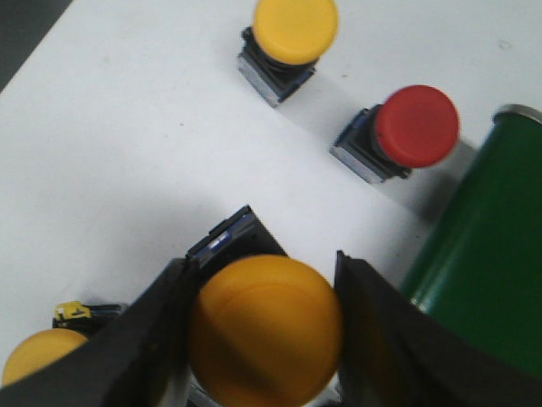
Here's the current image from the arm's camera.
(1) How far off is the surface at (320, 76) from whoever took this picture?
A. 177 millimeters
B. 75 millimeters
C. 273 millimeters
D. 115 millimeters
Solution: C. 273 millimeters
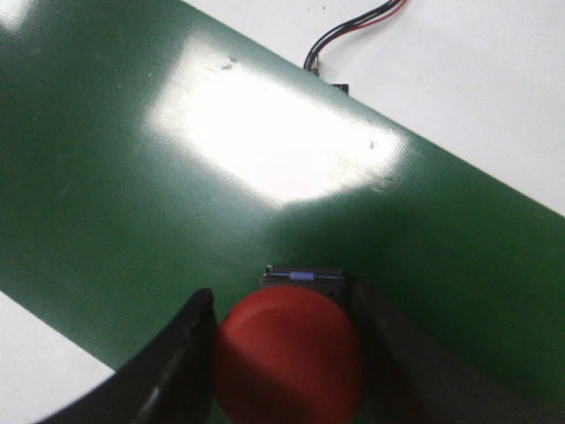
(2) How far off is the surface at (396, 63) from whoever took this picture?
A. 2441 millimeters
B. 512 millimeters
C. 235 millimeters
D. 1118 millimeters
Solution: C. 235 millimeters
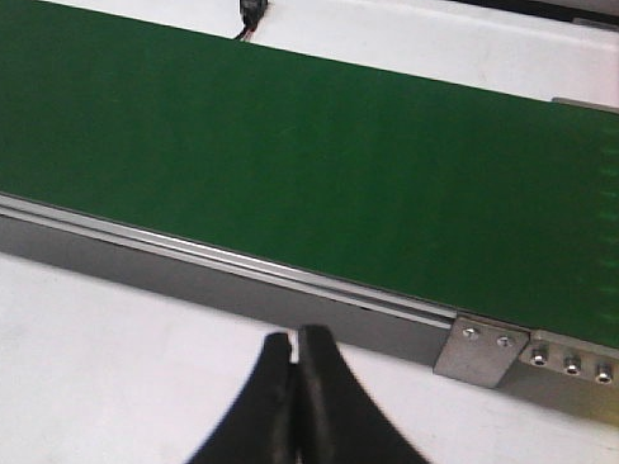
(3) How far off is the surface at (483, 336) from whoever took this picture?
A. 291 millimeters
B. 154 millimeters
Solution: A. 291 millimeters
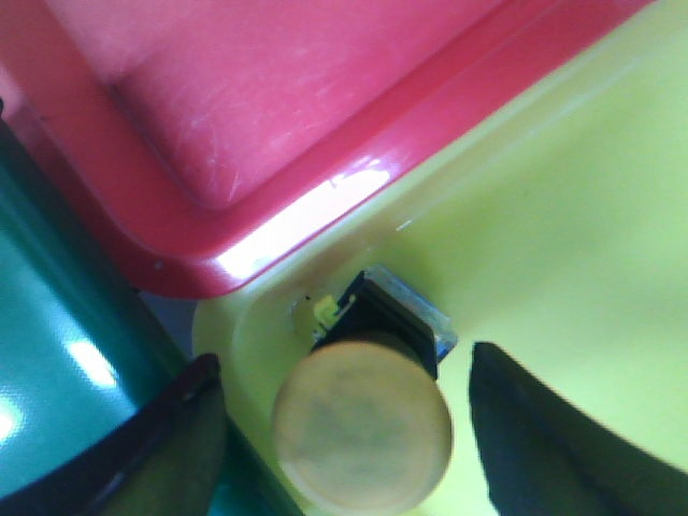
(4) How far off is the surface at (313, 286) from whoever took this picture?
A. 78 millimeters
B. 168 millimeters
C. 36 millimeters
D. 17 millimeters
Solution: B. 168 millimeters
